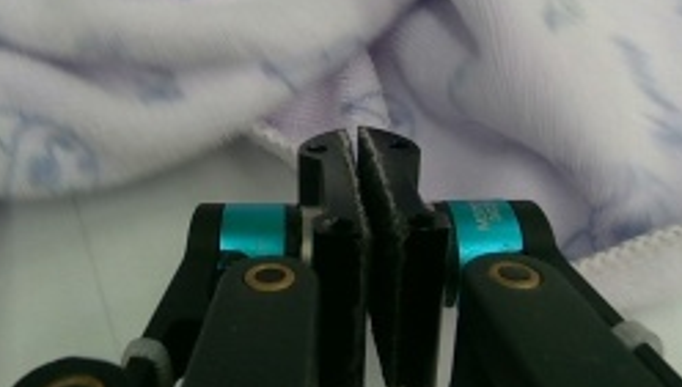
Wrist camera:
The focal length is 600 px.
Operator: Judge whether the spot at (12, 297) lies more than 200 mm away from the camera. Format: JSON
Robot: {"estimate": false}
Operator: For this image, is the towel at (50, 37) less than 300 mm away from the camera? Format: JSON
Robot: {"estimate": true}
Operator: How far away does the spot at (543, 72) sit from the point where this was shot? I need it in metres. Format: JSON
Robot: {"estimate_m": 0.142}
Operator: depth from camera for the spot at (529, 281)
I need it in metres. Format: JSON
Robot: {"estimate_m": 0.074}
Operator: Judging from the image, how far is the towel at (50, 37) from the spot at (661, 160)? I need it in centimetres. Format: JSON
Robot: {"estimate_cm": 14.2}
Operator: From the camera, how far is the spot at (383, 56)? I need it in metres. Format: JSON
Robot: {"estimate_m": 0.144}
